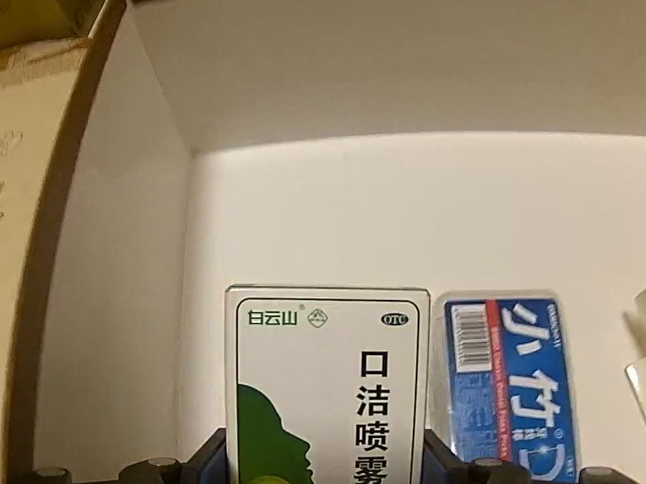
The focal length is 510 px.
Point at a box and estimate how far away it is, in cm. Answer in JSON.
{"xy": [325, 368], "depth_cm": 13.0}
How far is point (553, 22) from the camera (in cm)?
18.2
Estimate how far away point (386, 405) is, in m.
0.13
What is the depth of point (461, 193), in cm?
24.7
